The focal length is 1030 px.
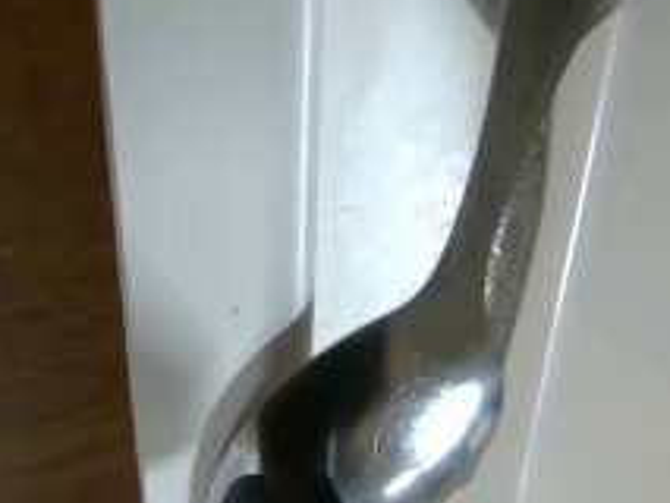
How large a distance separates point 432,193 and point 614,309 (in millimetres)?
36

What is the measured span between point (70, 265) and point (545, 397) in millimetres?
90

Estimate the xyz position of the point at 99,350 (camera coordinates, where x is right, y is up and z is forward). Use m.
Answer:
(-0.036, -0.015, 0.156)

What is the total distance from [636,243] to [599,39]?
0.032 meters

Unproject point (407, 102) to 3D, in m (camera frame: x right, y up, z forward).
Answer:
(0.010, 0.021, 0.143)

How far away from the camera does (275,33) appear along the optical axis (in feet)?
0.255

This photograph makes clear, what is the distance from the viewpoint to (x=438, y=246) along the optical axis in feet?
0.529

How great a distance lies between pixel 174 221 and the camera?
0.085 metres

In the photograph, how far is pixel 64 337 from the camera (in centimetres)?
15.3

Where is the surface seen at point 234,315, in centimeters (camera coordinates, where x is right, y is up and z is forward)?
(-0.9, -0.6, 9.3)

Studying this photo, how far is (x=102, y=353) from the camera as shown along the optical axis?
0.157 meters

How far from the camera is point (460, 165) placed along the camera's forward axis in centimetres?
15.3

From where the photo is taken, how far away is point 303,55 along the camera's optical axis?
0.262 ft

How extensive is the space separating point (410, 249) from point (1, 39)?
6.9 centimetres

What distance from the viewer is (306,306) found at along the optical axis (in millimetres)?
96

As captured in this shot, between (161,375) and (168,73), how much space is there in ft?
0.102

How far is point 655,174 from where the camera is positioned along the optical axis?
0.491ft

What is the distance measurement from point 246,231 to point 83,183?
0.057 m
